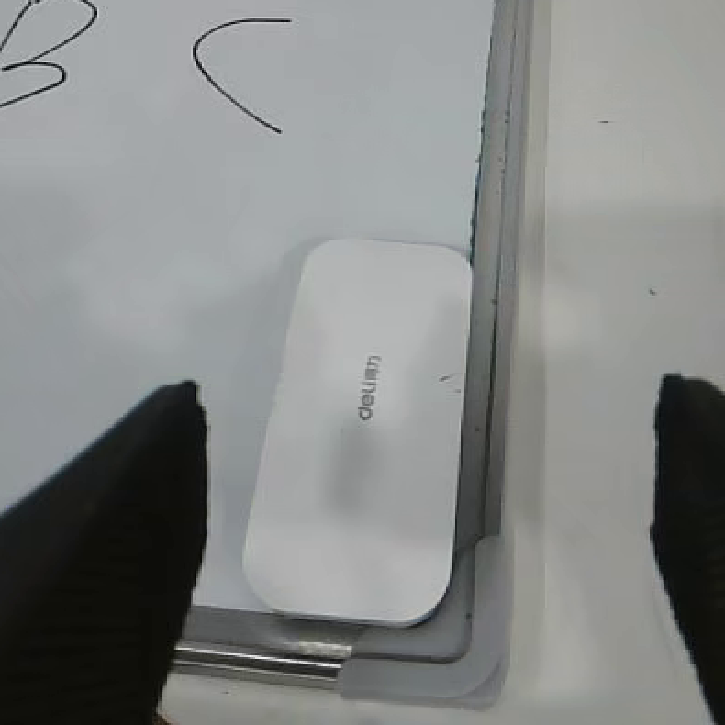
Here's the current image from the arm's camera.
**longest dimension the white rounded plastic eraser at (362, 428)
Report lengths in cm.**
13.3

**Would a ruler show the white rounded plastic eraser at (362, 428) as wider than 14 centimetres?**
no

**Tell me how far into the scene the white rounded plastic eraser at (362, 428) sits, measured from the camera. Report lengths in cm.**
28.7

